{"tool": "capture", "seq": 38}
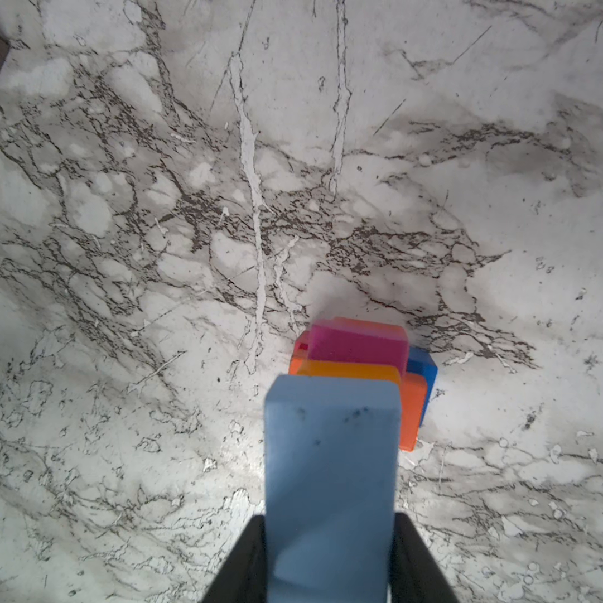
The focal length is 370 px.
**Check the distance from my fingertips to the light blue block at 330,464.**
2.7 centimeters

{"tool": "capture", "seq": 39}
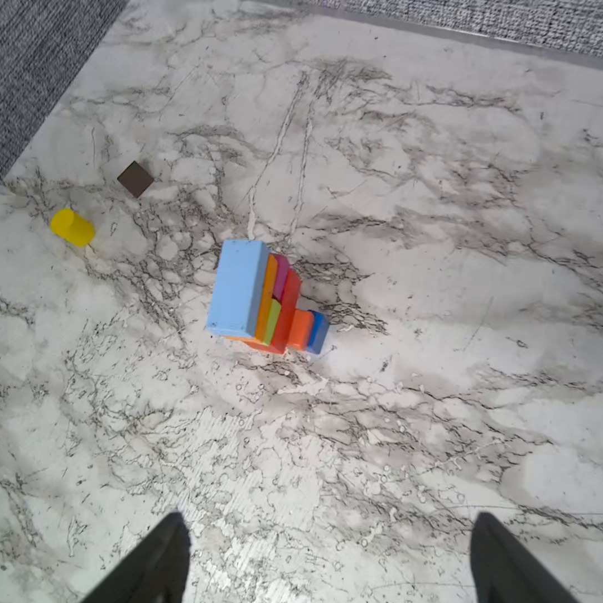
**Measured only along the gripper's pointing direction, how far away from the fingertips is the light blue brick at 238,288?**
16.6 centimeters

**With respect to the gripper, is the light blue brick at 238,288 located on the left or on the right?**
Left

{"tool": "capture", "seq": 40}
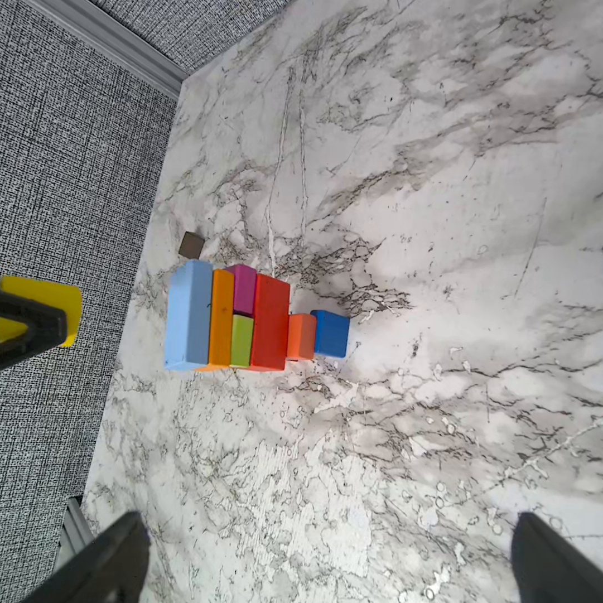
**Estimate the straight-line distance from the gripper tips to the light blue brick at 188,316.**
15.8 centimeters

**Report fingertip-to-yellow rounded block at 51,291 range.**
17.6 centimeters

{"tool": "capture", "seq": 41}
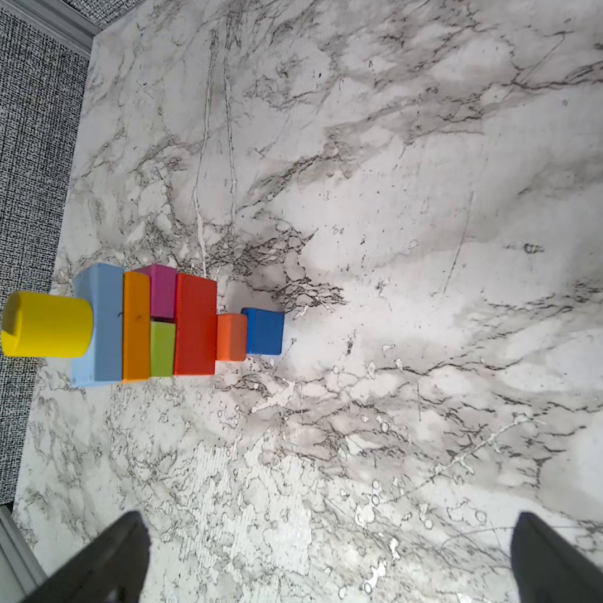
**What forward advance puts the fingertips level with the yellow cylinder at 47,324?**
10.0 centimeters

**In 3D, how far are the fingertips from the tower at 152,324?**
16.8 centimeters

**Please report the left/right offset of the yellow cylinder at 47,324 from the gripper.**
Left: 13.4 centimeters

